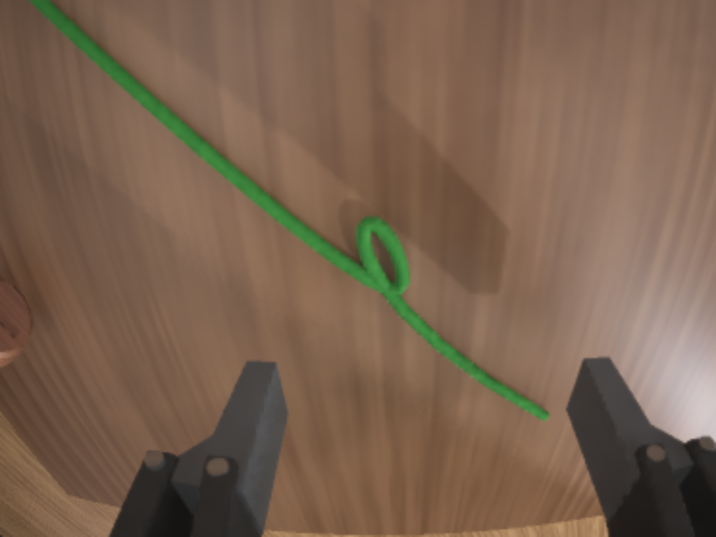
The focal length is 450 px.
By what amount is the surface at column 424, row 276 deeper than the surface at column 435, row 81? Approximately 0.027m
How far is the surface at column 56, row 401 beyond the surface at column 707, row 178 as seen from the camera? Approximately 0.072m
Give me the range from the camera to the surface at column 108, row 52. Approximately 0.094m
